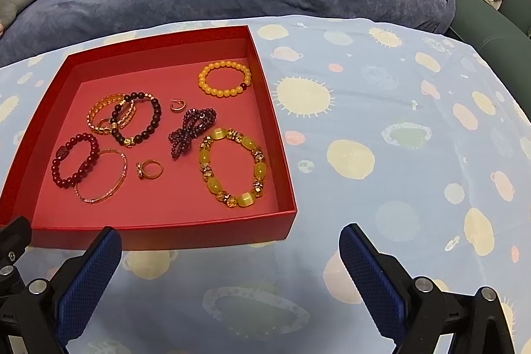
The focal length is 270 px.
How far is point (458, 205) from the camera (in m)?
0.19
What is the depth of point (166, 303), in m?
0.17
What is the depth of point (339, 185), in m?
0.22
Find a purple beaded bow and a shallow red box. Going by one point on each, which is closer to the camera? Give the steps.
Purple beaded bow: at (191, 128), depth ≈ 25.3 cm
Shallow red box: at (151, 236), depth ≈ 16.5 cm
Depths: 16.5 < 25.3
Closer: shallow red box
